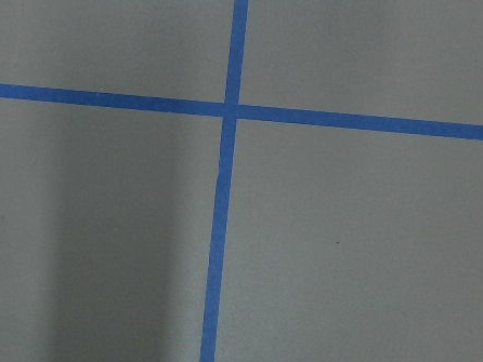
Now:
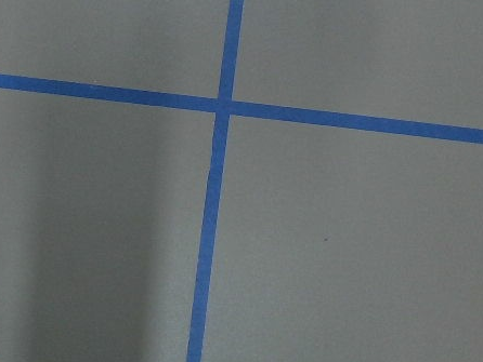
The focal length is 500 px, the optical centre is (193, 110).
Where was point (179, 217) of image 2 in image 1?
[189, 223]
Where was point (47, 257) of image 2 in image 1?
[59, 265]
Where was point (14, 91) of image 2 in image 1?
[22, 100]
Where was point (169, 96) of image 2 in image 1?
[176, 102]
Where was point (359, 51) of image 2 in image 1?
[367, 50]
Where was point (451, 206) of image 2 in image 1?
[466, 207]
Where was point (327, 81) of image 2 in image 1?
[336, 82]
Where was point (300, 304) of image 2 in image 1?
[313, 308]
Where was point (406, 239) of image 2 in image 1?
[421, 241]
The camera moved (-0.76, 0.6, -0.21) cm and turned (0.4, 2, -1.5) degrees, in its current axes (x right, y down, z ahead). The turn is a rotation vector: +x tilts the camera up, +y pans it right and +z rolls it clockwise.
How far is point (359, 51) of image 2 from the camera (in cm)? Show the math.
In image 1: (367, 50)
Lens distortion: small
Without the rotation = (367, 50) rotated by (-0.4, -2, 1.5) degrees = (349, 58)
Shift in x = 349 - 359 = -10 px
Pixels from centre = 349 - 193 = 156 px
Depth = (focal length · move right - pixels from centre · move ahead) / shift = (500 · (-0.76) - 156 · (-0.21)) / (-10) = (-380 - (-32.76)) / (-10) = -347.24 / (-10) = 34.7 cm
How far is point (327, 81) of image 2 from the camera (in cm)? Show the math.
In image 1: (336, 82)
Lens distortion: small
Without the rotation = (336, 82) rotated by (-0.4, -2, 1.5) degrees = (318, 89)
Shift in x = 318 - 327 = -9 px, too small to triangulate
Depth ≈ 35.7 cm
